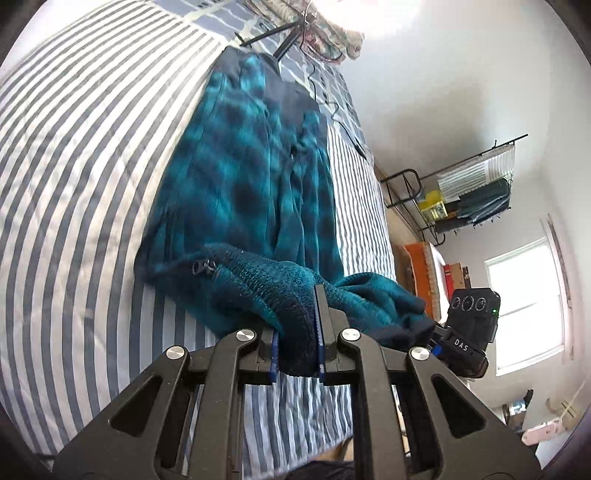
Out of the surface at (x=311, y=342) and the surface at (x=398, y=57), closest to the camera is the surface at (x=311, y=342).
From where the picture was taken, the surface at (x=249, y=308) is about 0.093 meters away.
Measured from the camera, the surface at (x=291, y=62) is 0.662 meters away.
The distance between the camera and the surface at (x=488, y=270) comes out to 2.337 meters.
